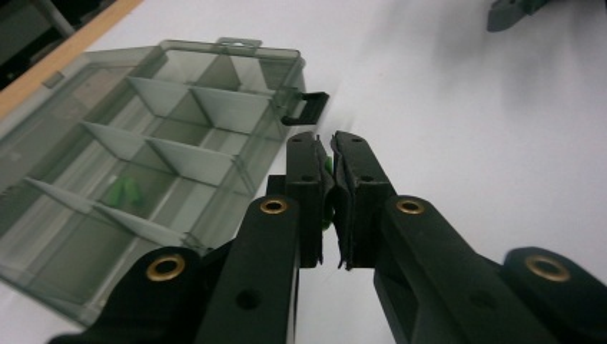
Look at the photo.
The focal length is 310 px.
> Is it more than 82 mm from the camera to the surface at 506,168? Reply YES or NO.
YES
> depth from camera for the surface at 480,244
I need it in millimeters. Just the number.
164
> Does the surface at 22,310 or the surface at 458,247 sit farther from the camera?
surface at 22,310
